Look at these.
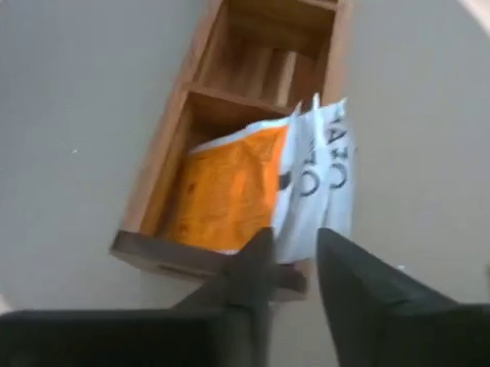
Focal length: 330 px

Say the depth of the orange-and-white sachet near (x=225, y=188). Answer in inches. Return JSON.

{"result_in": 5.5}

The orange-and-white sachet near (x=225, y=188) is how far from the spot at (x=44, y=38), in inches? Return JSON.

{"result_in": 7.0}

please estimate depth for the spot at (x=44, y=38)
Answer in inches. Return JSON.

{"result_in": 8.8}

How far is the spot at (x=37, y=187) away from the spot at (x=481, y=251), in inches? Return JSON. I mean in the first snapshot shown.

{"result_in": 10.3}

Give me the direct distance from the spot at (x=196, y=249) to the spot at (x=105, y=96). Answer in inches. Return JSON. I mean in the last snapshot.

{"result_in": 5.6}

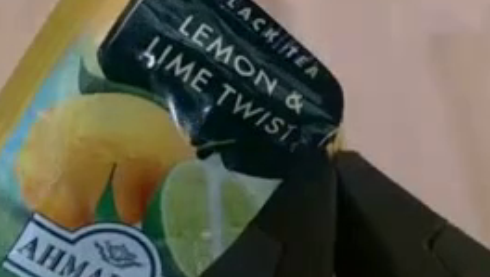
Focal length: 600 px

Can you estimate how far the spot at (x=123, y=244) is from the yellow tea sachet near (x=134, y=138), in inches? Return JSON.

{"result_in": 0.8}

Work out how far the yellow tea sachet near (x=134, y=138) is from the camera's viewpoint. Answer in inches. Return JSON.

{"result_in": 4.0}

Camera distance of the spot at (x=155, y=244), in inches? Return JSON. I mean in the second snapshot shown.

{"result_in": 4.2}

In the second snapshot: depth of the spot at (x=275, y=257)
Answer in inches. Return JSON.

{"result_in": 2.7}

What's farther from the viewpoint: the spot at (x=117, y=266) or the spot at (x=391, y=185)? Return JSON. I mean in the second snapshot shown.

{"result": "spot at (x=117, y=266)"}

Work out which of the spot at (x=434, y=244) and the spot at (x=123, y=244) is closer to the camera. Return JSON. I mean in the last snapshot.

{"result": "spot at (x=434, y=244)"}

